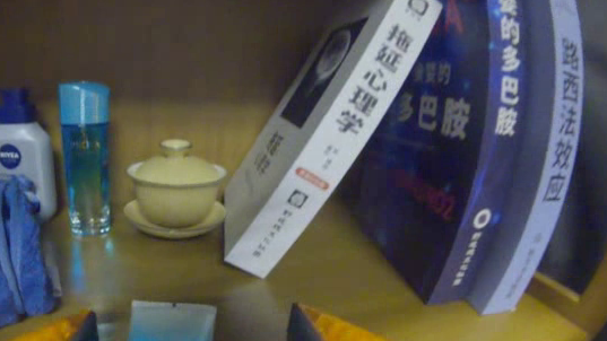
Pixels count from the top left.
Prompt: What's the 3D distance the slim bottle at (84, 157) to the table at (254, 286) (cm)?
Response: Roughly 17.0 cm

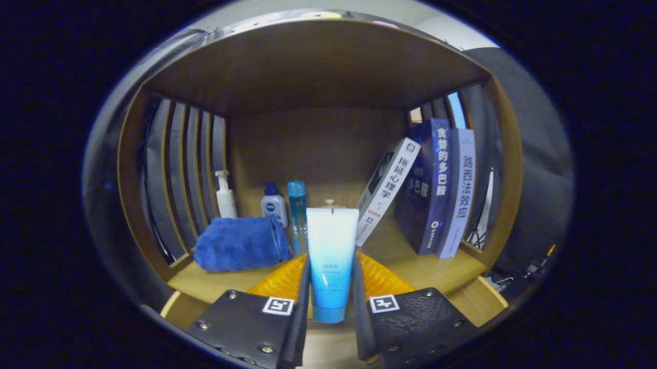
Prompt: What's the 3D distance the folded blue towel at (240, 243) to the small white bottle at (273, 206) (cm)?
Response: Roughly 17.7 cm

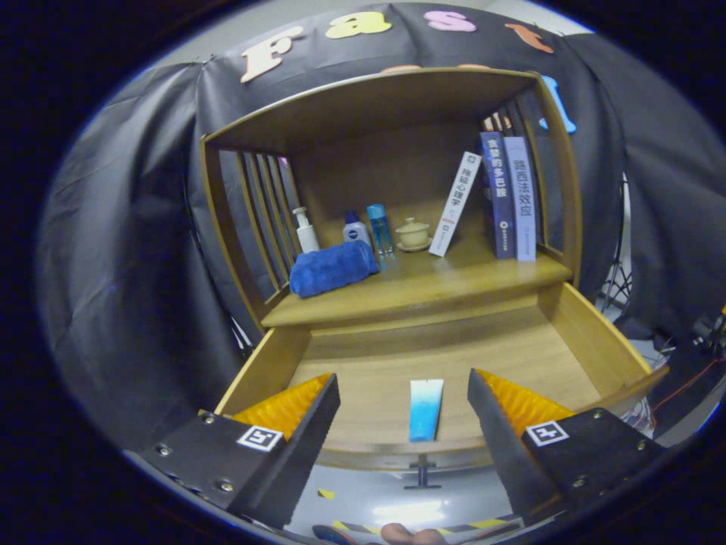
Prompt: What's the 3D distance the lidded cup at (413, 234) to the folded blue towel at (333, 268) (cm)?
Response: Roughly 21.0 cm

